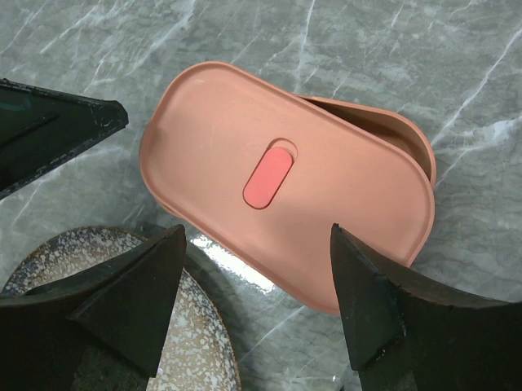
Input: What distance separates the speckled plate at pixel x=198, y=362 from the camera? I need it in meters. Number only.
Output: 0.251
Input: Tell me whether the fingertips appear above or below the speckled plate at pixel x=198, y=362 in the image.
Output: above
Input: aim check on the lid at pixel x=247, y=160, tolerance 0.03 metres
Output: yes
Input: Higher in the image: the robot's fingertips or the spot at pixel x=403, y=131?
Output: the spot at pixel x=403, y=131
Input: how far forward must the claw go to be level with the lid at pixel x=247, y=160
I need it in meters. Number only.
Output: 0.067
